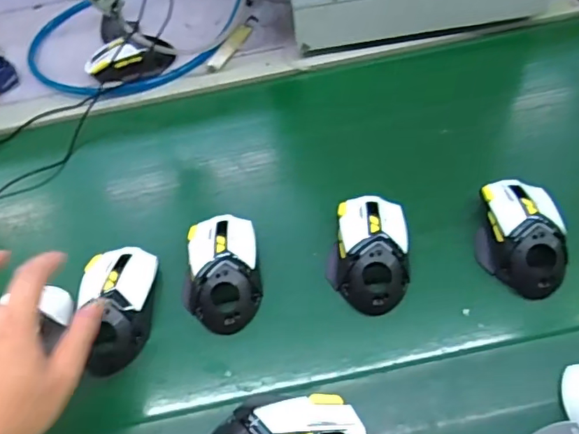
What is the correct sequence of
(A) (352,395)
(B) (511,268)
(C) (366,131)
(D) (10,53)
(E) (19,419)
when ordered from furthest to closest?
(D) (10,53) → (C) (366,131) → (B) (511,268) → (A) (352,395) → (E) (19,419)

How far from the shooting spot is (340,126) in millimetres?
640

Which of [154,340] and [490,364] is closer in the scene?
[490,364]

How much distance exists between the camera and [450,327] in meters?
0.453

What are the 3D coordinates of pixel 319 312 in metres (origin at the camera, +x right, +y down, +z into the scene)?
(0.027, 0.086, 0.471)

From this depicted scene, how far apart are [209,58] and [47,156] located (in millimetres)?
243

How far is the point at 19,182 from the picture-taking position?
0.599 metres

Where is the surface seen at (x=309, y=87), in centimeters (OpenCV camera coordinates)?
(2.6, -16.9, 67.4)

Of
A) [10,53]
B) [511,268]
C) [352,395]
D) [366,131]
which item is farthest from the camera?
[10,53]

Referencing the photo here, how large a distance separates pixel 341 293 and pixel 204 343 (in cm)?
13.2

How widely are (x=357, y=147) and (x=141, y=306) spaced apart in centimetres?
30.8

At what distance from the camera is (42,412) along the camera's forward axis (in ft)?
1.139

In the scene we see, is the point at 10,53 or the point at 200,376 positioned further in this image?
the point at 10,53

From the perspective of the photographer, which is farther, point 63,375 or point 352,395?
point 352,395

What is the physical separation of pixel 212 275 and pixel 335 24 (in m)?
0.370

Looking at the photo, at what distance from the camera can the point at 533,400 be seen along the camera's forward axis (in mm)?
406

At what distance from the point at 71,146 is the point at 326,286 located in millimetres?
363

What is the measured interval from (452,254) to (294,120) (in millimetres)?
266

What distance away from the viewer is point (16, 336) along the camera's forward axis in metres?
0.350

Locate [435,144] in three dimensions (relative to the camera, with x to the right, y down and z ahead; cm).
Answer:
(16.6, -8.3, 59.1)

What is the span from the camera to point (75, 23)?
0.767 meters

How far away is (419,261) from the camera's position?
49.8 cm

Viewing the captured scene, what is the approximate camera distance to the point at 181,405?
43.5 centimetres
